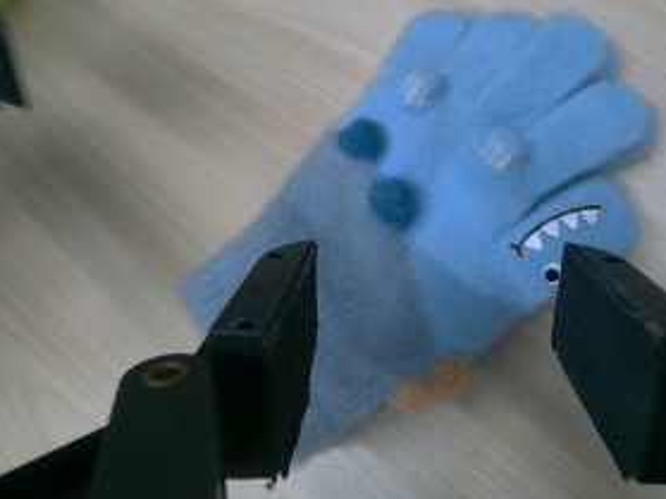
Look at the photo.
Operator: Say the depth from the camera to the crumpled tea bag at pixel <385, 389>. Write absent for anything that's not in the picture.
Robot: absent
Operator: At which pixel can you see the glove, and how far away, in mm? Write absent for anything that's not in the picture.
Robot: <452, 206>, 137 mm
